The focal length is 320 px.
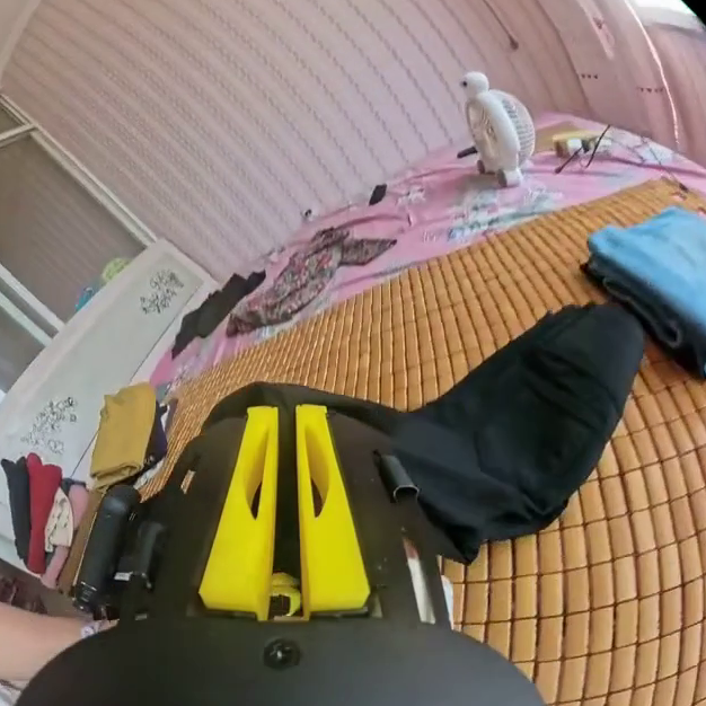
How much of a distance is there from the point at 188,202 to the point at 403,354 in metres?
1.659

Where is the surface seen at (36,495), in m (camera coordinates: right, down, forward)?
(-0.773, 0.329, 0.462)

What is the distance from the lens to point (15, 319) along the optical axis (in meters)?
0.846

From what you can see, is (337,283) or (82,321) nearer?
(337,283)

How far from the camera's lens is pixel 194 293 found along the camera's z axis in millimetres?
1656

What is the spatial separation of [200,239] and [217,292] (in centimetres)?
51.9

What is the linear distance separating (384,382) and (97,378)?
1.240 m

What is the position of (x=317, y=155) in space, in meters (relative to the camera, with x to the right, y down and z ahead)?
(-0.129, -0.971, 1.409)

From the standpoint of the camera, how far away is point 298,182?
4.898ft

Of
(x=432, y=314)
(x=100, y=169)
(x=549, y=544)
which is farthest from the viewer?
(x=100, y=169)

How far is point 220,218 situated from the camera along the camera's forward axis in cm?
160.3

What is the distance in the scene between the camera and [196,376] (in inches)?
38.30

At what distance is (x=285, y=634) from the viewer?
38 millimetres

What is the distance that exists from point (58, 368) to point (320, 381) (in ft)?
3.831

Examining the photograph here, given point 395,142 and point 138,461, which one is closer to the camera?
point 138,461

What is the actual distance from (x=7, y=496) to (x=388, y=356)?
1327mm

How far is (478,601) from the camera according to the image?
0.210 meters

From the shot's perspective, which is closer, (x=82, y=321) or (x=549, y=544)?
(x=549, y=544)

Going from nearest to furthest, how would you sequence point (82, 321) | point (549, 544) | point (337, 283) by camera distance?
point (549, 544) < point (337, 283) < point (82, 321)

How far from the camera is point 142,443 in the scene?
0.636 metres

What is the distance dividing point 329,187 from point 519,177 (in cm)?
103.5

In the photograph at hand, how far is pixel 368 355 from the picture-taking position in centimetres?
54.8

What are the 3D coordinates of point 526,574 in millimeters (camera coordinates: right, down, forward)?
(158, 174, 209)
